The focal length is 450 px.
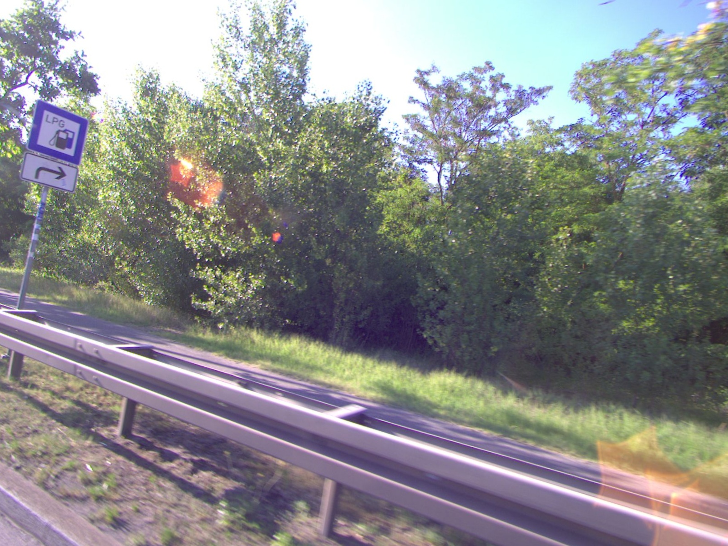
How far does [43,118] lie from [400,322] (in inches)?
512

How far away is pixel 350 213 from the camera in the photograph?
1039 cm

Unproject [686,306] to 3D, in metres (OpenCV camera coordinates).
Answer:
(6.03, 0.61, 8.70)

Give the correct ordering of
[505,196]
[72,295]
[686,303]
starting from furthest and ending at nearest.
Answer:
1. [72,295]
2. [505,196]
3. [686,303]

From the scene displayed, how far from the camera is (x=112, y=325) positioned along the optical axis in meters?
9.59

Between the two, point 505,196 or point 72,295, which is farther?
point 72,295

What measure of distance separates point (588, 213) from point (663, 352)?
11.6 m

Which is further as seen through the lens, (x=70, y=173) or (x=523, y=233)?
(x=523, y=233)

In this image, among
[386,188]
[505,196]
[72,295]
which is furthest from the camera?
[72,295]

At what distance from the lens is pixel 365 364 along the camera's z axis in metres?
8.18

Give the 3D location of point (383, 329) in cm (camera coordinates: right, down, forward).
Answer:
(54, 156, 1299)

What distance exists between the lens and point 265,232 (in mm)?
9933

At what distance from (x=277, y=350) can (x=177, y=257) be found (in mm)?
6141

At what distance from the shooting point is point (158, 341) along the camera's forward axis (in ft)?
27.3

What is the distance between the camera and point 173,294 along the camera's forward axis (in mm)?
12230

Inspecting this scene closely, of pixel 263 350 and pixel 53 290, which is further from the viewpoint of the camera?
pixel 53 290

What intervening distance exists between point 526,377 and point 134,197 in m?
13.0

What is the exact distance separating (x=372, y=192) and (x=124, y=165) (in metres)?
7.82

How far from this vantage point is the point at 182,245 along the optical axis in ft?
41.6

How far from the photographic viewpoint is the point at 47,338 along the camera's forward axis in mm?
6886

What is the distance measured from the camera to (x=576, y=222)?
60.6 feet

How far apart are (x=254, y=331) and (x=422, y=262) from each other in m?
5.76

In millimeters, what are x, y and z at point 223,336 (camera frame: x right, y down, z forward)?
(-3017, 1306, 9478)
